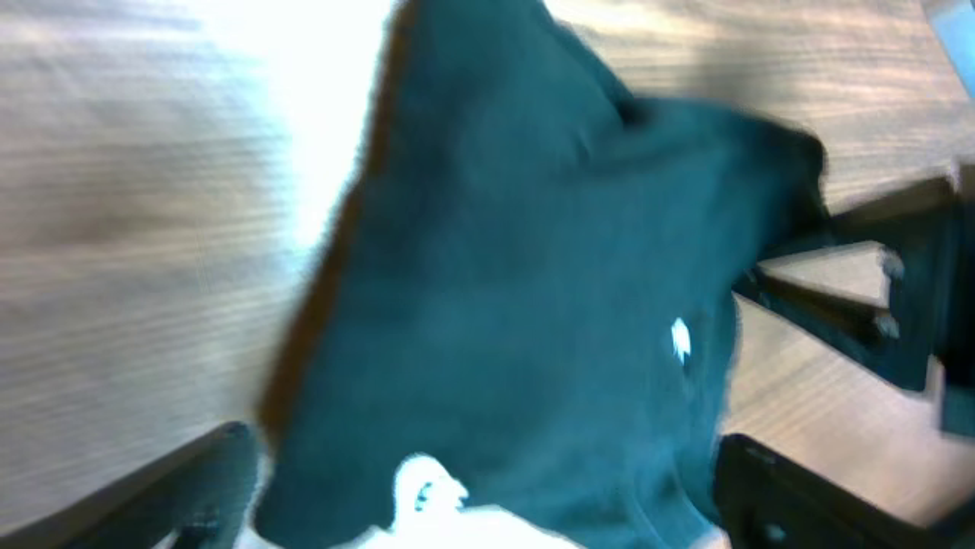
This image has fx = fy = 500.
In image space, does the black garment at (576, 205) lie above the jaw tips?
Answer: yes
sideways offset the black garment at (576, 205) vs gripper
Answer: 3.1cm to the right
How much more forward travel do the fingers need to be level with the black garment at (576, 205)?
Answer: 9.3cm
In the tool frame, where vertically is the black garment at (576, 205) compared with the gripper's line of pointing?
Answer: 1.9cm up
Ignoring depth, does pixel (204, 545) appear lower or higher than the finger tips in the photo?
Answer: lower
